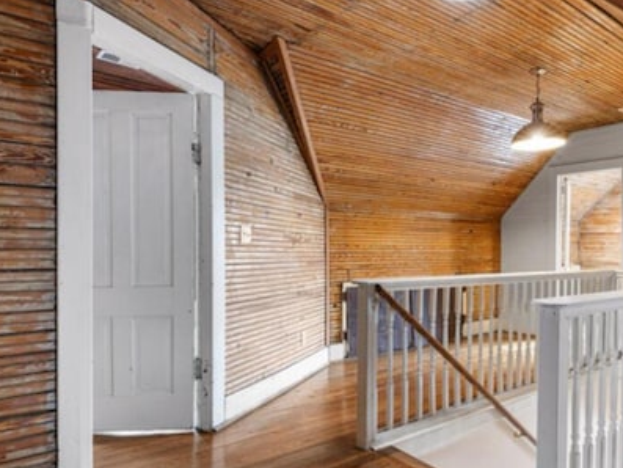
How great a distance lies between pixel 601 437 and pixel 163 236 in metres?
2.57

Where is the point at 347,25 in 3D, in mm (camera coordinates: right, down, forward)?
(243, -1313, 3086)

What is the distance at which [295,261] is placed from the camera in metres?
4.20

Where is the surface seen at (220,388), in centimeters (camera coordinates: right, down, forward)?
(-55, 97, 306)

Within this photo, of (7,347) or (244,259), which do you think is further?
(244,259)

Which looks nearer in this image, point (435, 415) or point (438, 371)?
point (435, 415)

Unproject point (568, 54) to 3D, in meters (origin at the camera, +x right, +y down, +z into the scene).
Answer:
(1.84, -1.28, 3.28)

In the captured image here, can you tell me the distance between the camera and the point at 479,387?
300cm

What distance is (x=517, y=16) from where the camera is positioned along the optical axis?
2.83 meters

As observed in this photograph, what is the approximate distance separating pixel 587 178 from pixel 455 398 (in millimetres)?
4423

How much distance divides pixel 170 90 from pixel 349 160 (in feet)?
5.63

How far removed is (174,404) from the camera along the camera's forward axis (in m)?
3.04

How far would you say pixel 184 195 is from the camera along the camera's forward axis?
3.07 meters

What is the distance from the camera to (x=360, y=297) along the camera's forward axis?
2738 millimetres

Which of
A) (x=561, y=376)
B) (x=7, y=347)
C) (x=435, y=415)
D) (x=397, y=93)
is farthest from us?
(x=397, y=93)

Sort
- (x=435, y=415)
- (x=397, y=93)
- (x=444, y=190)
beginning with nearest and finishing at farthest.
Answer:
(x=435, y=415), (x=397, y=93), (x=444, y=190)

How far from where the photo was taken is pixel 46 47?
219 cm

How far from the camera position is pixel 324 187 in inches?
181

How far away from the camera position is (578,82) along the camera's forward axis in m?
3.85

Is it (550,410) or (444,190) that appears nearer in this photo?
(550,410)

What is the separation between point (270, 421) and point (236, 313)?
750mm

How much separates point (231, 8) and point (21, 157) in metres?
1.53

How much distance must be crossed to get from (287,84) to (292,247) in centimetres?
133
